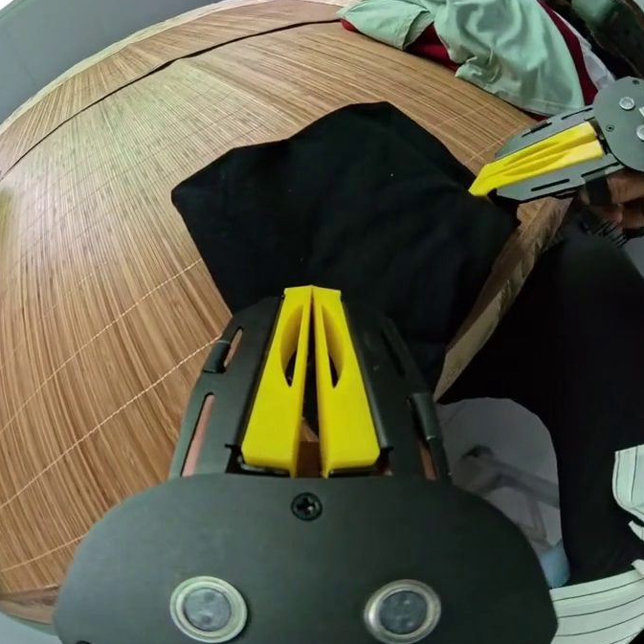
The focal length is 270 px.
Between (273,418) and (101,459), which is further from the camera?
(101,459)

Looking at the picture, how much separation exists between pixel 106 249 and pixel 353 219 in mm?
223

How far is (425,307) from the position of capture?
0.547ft

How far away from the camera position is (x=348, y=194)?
0.642 feet

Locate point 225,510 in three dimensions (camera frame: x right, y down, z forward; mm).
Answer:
(-19, 40, 47)

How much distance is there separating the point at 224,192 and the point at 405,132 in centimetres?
18.5

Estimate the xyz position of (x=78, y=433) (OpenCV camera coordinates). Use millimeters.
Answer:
(-181, 90, 144)

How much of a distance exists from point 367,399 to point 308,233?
143mm

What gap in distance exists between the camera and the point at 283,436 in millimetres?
67

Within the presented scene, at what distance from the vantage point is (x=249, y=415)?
71mm

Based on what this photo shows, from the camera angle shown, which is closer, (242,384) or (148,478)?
(242,384)

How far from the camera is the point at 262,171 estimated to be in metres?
0.202

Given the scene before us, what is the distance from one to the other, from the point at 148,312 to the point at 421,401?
0.623ft

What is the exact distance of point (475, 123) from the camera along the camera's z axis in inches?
10.57

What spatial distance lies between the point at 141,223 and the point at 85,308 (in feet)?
0.305

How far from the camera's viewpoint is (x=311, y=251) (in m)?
0.190

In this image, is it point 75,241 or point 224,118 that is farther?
point 224,118

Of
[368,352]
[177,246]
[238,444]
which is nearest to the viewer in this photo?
[238,444]

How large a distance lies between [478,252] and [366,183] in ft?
0.337

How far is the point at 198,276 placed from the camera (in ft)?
0.621

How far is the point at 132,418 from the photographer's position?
15.2 cm

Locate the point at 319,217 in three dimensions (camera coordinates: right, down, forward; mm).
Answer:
(-2, -77, 192)

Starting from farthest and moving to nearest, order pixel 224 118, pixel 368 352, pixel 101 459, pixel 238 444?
pixel 224 118 → pixel 101 459 → pixel 368 352 → pixel 238 444
